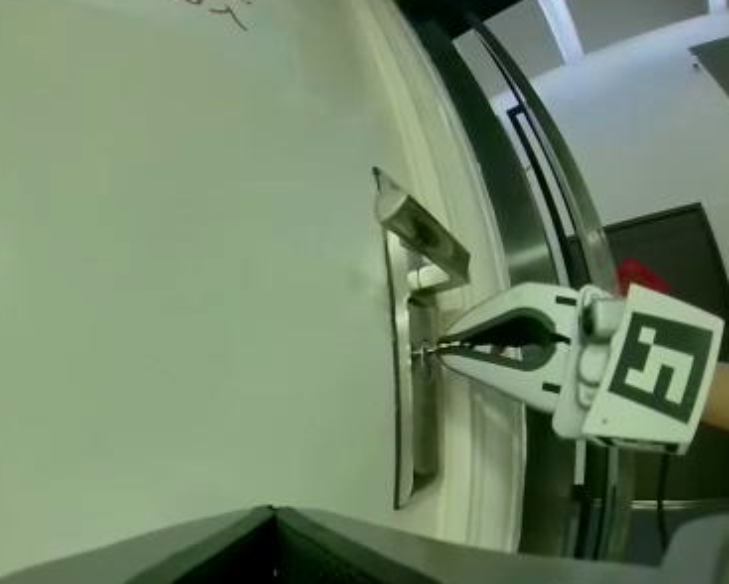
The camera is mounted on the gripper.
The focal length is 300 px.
Hey, which is nearer the camera, the surface at [48, 360] or the surface at [253, 102]? surface at [48, 360]
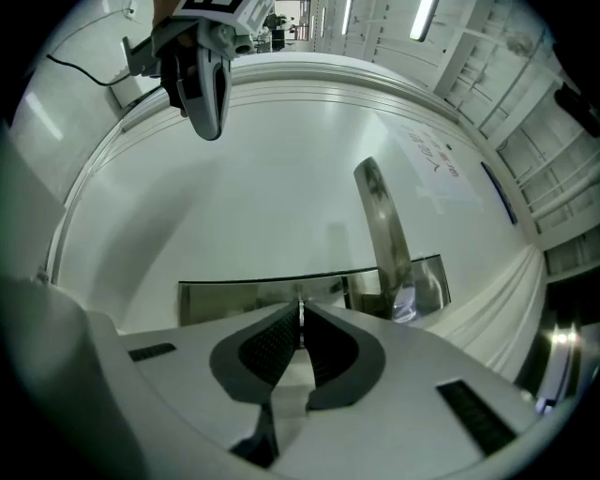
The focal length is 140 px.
Hey, which is nearer the camera, the surface at [405, 278] or the surface at [359, 267]? surface at [405, 278]
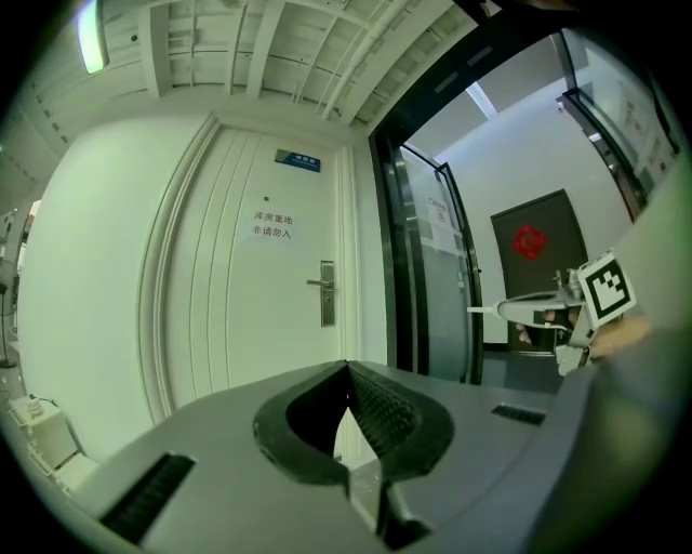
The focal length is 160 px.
Hey, which is nearer the camera, the lock plate at [327, 293] or the surface at [423, 180]? lock plate at [327, 293]
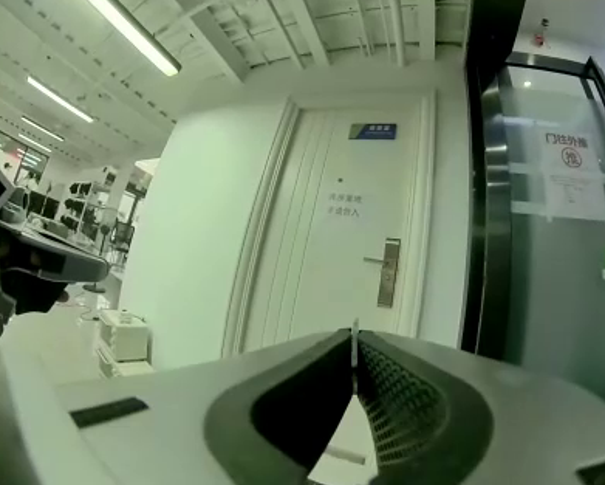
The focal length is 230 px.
Hey, which is nearer the camera, the surface at [471, 92] or the surface at [271, 126]? surface at [471, 92]
